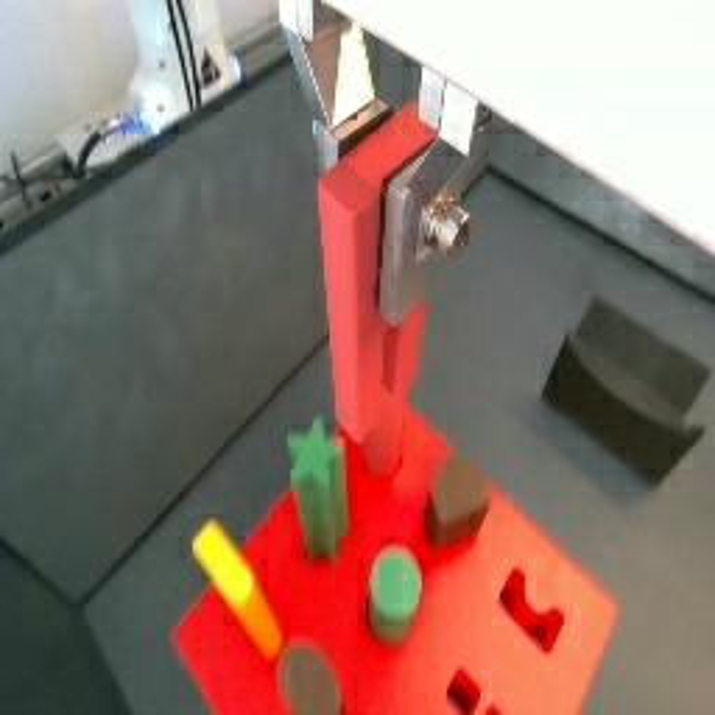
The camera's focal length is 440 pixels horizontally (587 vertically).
1. Let me know the depth of point [409, 425]. [cm]
That's 39.0 cm.
2. How far away does point [82, 389] sit from the point where this was shot, in cm?
Close to 36.8 cm.
3. What's the depth of point [74, 660] in this frame, in cm?
It's 32.3 cm away.
4. Of point [350, 194] and point [372, 445], which sits deeper in the scene?
Point [372, 445] is deeper.
5. Range to point [615, 166], in cm?
Estimated at 6.8 cm.
6. Find the distance between point [409, 425] and point [135, 283]. [cm]
Around 26.3 cm.
7. Give me the depth of point [135, 283]. [cm]
It's roughly 39.0 cm from the lens.
8. Q: distance between point [82, 389] and point [350, 194], in cm?
34.1 cm or so.
